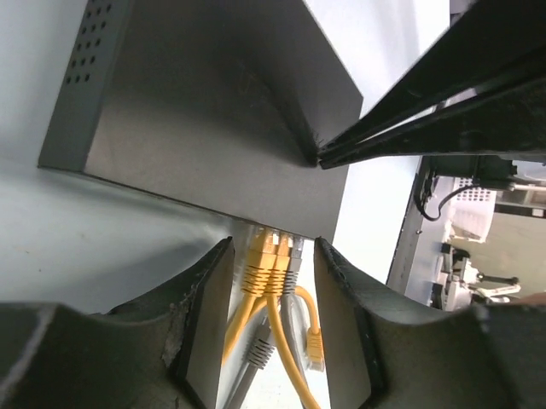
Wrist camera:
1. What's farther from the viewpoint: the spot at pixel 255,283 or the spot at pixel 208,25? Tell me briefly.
Looks like the spot at pixel 255,283.
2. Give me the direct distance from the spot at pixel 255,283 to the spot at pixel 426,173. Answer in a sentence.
They're about 0.463 metres apart.
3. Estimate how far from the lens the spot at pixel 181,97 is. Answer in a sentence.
It's about 0.101 metres away.
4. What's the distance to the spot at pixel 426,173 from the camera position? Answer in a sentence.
It's roughly 0.539 metres from the lens.
